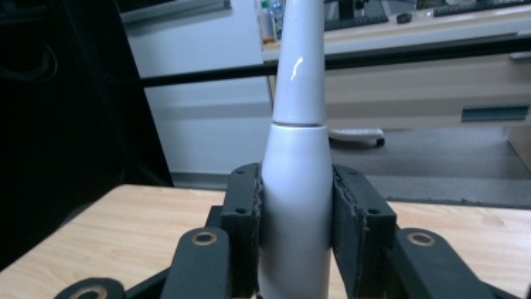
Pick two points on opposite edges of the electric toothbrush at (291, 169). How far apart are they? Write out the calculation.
Physical size ≈ 2.1 cm
Edge pixels: (263, 169), (332, 171)
Apparent size = √((332 − 263)² + (171 − 169)²) = 69 px
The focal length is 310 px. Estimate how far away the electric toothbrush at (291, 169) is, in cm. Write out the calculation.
Depth = focal length × physical size / apparent size = 310 × 2.1 / 69 = 9.4 cm
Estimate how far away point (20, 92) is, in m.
1.229
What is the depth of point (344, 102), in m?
1.322
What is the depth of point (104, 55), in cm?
144.2
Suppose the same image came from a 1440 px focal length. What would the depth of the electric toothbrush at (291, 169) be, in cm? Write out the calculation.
Depth = focal length × physical size / apparent size = 1440 × 2.1 / 69 = 43.8 cm
